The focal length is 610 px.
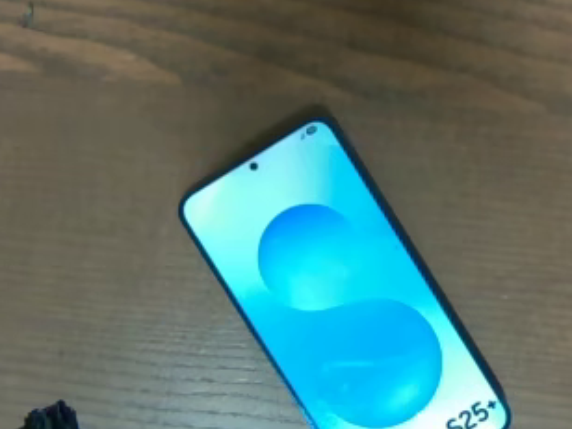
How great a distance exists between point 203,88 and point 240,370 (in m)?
0.12

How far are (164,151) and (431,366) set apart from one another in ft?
0.48

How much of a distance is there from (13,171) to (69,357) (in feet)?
0.27

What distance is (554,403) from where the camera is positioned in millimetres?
252

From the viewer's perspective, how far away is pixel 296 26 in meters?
0.27

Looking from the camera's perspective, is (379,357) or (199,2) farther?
(199,2)

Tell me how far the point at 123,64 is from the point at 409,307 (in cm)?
15.9

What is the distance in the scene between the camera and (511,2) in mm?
263

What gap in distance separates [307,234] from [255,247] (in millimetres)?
22

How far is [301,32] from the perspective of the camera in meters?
0.27

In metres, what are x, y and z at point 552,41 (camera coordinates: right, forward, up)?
(0.119, 0.261, 0.077)

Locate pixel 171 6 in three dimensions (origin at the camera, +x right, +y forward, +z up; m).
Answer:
(-0.048, 0.268, 0.089)

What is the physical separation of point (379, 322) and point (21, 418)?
0.16m

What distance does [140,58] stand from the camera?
268 mm

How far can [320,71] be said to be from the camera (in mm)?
264

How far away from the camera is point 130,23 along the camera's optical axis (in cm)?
26.9

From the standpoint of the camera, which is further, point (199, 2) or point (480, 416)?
point (199, 2)

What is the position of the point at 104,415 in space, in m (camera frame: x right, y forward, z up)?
(-0.076, 0.260, -0.085)

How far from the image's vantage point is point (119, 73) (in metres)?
0.27

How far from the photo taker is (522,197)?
10.15 inches

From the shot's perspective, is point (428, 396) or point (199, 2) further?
point (199, 2)
